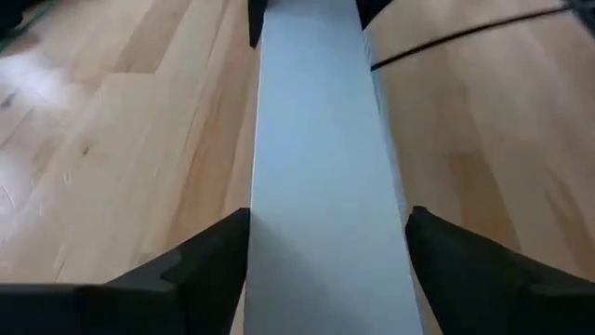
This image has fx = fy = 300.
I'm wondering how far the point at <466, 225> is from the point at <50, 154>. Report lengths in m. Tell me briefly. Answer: roughly 0.298 m
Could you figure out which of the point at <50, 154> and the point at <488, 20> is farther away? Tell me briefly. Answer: It would be the point at <488, 20>.
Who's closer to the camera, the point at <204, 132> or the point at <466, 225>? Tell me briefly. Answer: That's the point at <466, 225>.
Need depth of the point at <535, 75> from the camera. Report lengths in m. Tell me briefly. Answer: About 0.267 m from the camera.
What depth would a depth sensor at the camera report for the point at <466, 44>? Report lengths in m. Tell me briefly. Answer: I'd estimate 0.295 m.
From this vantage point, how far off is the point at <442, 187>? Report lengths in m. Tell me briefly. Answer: I'd say 0.203 m.
